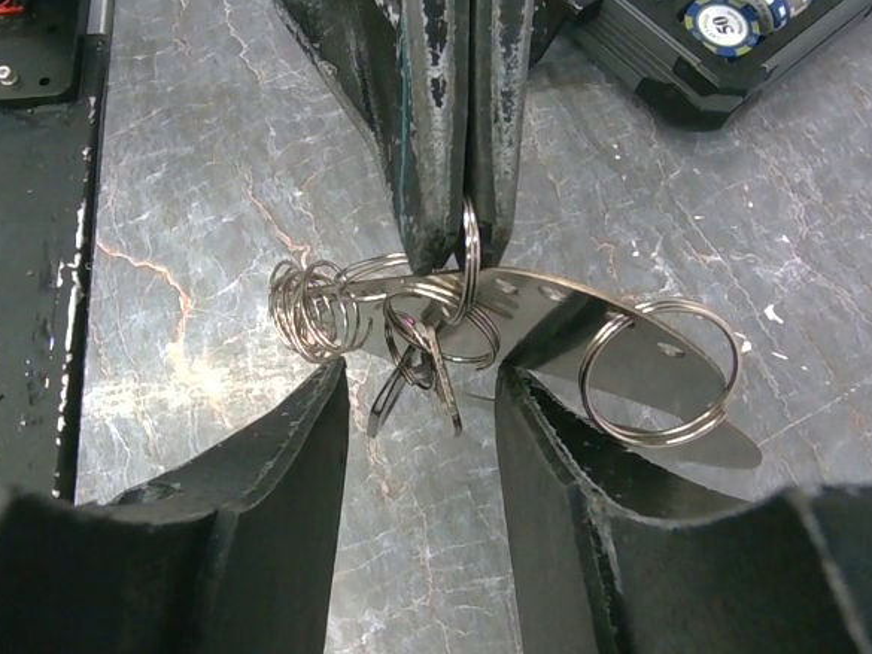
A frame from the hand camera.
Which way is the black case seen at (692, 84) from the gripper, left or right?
Right, as far as I can tell.
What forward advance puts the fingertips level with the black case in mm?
Roughly 211 mm.
